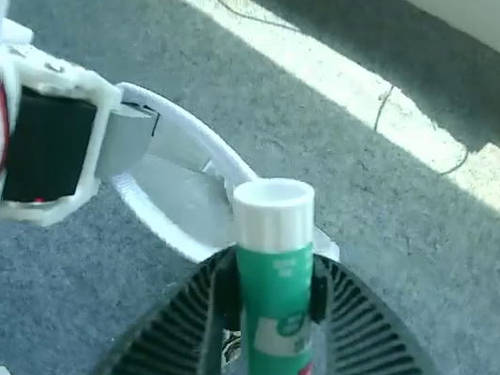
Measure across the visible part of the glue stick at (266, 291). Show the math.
Real size ≈ 1.9 cm
Edge pixels: (242, 291), (310, 291)
Apparent size = 310 − 242 = 68 px
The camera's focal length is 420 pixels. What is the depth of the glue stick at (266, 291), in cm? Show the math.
Depth = focal length × real size / apparent size = 420 × 1.9 / 68 = 11.7 cm
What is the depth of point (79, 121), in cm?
12.4
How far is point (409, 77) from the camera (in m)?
0.44
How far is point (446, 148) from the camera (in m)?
0.41
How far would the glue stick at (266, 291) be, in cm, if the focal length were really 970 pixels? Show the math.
Depth = focal length × real size / apparent size = 970 × 1.9 / 68 = 27.1 cm
